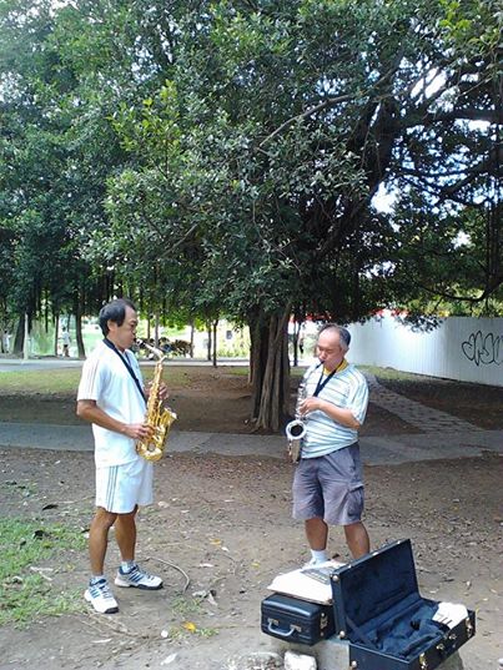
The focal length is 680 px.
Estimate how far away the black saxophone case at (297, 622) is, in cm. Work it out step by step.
Edge pixels: (260, 612), (335, 629)
Physical size ≈ 36.6 cm
Size in pixels = √((335 − 260)² + (629 − 612)²) = 77 px
Depth = focal length × physical size / size in pixels = 680 × 36.6 / 77 = 323.2 cm
